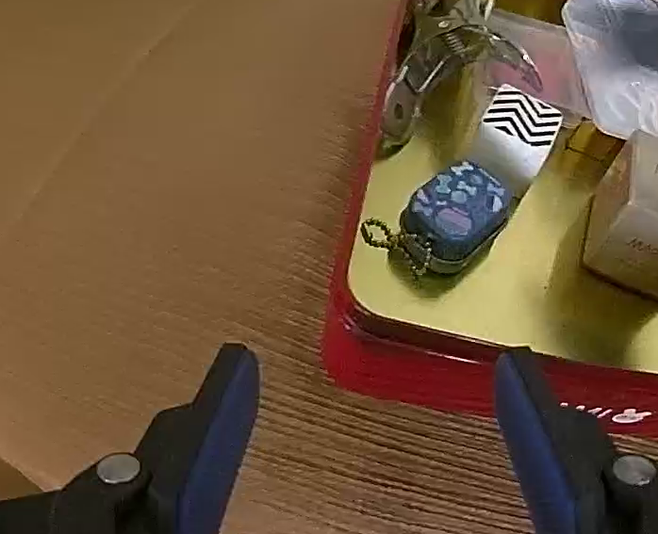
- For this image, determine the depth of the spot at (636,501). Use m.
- It's 0.068 m away.
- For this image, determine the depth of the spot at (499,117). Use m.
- It's 0.220 m away.
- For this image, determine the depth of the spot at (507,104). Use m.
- It's 0.222 m away.
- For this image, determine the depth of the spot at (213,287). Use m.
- It's 0.214 m away.
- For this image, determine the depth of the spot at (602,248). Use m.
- It's 0.212 m away.
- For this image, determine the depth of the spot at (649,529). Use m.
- It's 0.062 m away.
